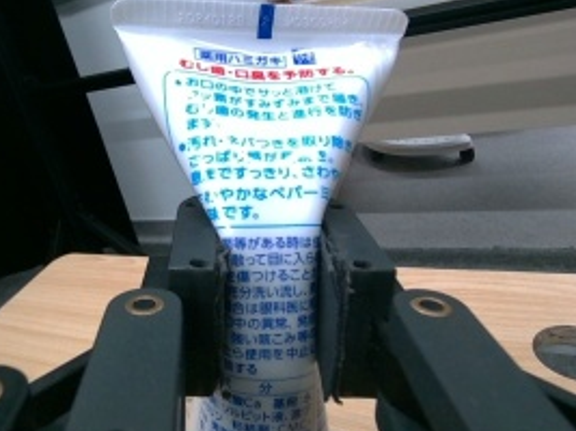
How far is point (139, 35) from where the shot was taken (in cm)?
9.3

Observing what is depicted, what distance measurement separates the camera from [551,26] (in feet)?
3.718

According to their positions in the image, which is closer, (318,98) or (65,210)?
(318,98)

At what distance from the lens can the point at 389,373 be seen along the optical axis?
0.077m

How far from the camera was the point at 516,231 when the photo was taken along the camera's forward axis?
1382 mm

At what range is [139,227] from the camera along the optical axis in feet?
5.572

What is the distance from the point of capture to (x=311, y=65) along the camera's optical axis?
4.00 inches

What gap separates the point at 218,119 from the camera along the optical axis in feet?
0.301

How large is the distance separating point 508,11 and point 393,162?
41.09 inches

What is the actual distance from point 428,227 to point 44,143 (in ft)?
3.860

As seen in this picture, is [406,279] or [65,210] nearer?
[406,279]

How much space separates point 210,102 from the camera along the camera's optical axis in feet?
0.302

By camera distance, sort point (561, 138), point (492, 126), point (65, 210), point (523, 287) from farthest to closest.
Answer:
point (561, 138), point (65, 210), point (492, 126), point (523, 287)

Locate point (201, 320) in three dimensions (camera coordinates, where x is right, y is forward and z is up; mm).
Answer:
(-15, 78, -18)

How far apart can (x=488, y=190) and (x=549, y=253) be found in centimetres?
36.2

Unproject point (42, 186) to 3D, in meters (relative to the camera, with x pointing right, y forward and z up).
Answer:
(-0.765, 1.367, 0.090)

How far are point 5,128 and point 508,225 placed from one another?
4.834ft

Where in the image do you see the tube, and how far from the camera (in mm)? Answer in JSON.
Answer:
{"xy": [262, 128], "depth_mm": 93}
